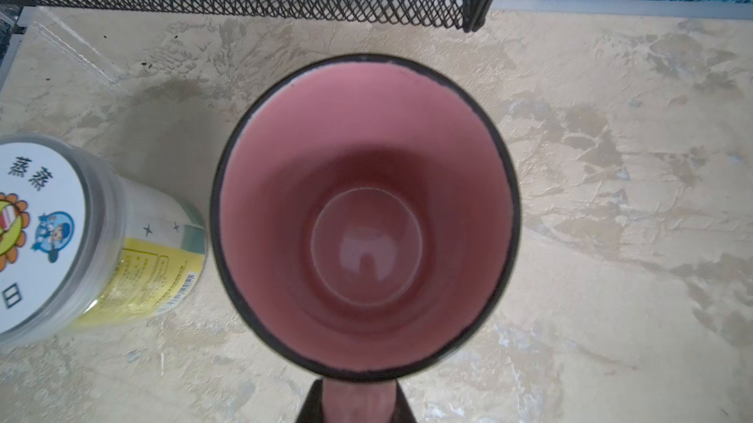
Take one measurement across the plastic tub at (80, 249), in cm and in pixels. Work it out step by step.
Physical span ≈ 7.2 cm
Edge pixels: (79, 149), (79, 326)
Span in the image = 326 - 149 = 177 px
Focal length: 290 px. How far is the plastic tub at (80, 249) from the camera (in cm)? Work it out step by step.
Distance = focal length × physical span / span in the image = 290 × 7.2 / 177 = 11.8 cm
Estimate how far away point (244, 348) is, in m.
0.184
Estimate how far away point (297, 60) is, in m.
0.233
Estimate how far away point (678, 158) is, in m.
0.200
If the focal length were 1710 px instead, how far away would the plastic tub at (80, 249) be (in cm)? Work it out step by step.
Distance = focal length × physical span / span in the image = 1710 × 7.2 / 177 = 69.6 cm
